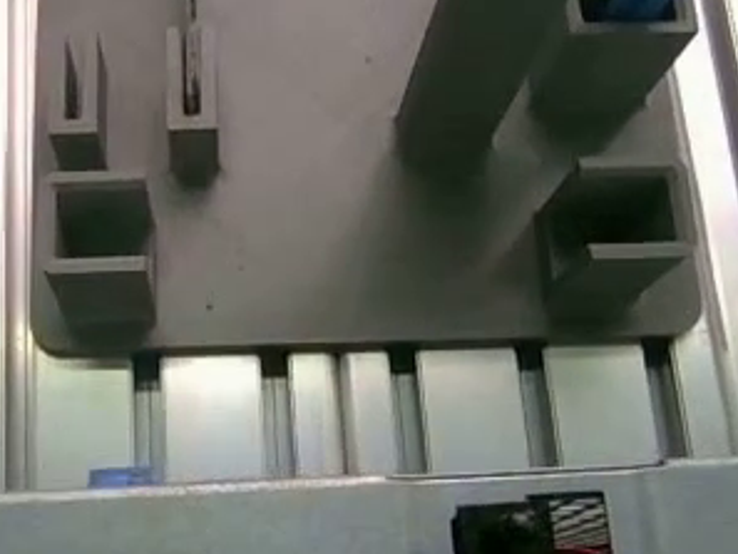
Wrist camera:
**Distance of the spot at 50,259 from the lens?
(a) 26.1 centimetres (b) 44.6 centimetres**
(a)

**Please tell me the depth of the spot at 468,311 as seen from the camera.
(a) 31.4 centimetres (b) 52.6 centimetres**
(a)

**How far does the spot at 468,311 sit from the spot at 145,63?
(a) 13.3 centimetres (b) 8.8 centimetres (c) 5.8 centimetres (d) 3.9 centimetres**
(a)

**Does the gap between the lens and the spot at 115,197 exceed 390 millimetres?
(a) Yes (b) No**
(b)

